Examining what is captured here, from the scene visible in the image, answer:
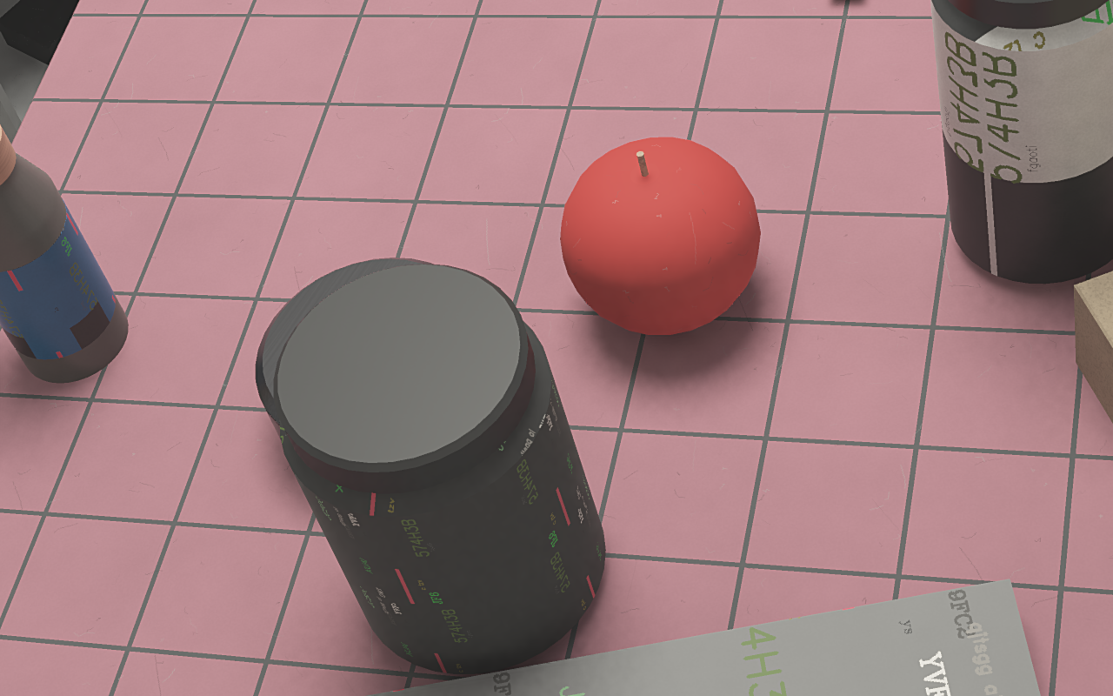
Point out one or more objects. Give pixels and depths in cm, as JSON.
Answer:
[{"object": "jar", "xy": [441, 467], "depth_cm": 64.7}]

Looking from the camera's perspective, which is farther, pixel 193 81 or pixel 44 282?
pixel 193 81

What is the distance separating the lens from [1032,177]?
2.423ft

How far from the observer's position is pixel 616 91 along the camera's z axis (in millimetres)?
890

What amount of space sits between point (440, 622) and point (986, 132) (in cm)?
23.9

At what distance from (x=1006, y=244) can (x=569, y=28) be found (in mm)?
232

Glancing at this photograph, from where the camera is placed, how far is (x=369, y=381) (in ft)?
2.180

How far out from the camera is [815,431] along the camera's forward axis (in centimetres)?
76.8

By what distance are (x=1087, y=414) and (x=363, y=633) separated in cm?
25.6

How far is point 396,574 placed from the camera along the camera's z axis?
684 mm

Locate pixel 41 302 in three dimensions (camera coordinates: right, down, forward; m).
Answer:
(-0.189, -0.017, 0.815)

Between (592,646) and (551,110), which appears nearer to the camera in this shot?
(592,646)

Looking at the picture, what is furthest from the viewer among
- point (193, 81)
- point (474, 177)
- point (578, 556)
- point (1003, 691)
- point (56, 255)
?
point (193, 81)

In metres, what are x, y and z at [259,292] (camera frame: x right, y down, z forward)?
(-0.115, -0.021, 0.860)

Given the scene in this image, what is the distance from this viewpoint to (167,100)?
3.083 ft

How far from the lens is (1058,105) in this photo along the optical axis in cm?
71.1

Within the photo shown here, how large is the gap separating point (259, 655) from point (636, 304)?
0.176 metres

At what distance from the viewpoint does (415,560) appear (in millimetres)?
675
